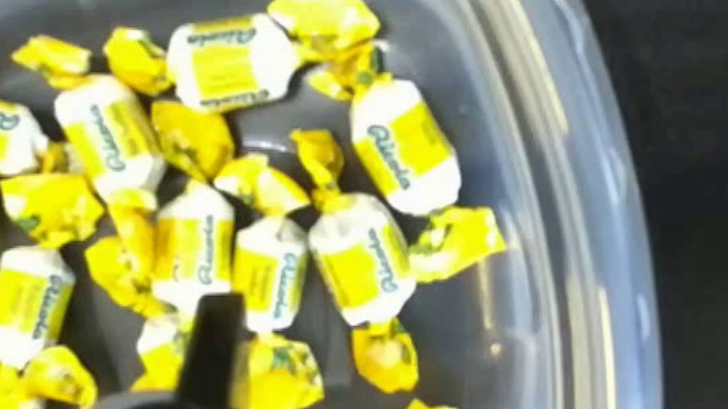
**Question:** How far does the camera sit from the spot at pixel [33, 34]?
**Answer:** About 21.8 centimeters

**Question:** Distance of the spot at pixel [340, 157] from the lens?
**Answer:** About 22.6 centimeters

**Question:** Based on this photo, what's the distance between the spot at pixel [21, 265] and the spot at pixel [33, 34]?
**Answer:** About 5.1 centimeters

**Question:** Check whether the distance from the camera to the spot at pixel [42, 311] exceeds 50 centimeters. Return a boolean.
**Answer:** False

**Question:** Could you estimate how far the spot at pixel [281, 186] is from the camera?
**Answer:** About 22.3 centimeters

